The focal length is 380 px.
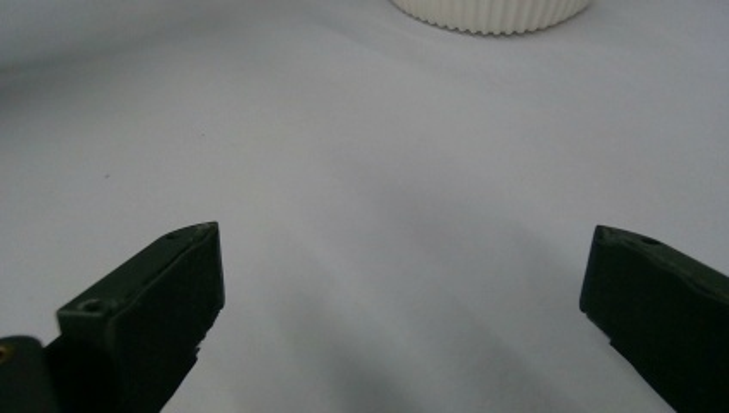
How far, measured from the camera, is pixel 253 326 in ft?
0.444

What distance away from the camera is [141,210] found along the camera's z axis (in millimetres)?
178

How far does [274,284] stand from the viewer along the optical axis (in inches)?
5.68

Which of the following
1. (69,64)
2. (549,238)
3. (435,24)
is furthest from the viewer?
(69,64)

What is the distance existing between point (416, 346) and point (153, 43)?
0.971 ft

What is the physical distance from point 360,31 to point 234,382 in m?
0.225

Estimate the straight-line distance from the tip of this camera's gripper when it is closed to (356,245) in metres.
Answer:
0.041

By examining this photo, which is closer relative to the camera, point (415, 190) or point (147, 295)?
point (147, 295)

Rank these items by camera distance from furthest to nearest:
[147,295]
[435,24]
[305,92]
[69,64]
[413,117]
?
1. [69,64]
2. [435,24]
3. [305,92]
4. [413,117]
5. [147,295]

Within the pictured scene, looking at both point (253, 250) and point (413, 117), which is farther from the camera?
point (413, 117)

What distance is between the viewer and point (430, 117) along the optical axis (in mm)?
192

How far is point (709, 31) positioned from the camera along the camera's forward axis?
20.8cm

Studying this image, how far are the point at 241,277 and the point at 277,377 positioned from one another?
4.3 centimetres

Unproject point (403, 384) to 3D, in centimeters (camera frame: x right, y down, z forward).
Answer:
(1.2, 5.6, 11.7)

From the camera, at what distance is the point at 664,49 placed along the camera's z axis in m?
0.203

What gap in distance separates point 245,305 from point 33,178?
16.0 centimetres

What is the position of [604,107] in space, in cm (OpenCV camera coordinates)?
(11.8, -4.8, 18.1)

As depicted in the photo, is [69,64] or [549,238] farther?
[69,64]

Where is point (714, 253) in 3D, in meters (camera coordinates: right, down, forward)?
(0.123, 0.017, 0.130)

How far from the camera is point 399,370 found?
0.119 metres

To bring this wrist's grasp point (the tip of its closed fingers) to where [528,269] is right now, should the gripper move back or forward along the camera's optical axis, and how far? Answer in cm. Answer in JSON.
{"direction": "forward", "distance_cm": 2.3}

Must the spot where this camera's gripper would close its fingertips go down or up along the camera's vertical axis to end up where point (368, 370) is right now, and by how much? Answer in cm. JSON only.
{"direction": "down", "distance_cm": 4.7}

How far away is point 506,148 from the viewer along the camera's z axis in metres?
0.173

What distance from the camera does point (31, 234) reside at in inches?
6.98

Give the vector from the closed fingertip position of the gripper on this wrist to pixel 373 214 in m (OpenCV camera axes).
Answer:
(-0.005, -0.003, 0.047)

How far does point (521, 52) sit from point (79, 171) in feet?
0.846

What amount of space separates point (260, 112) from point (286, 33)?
0.293ft
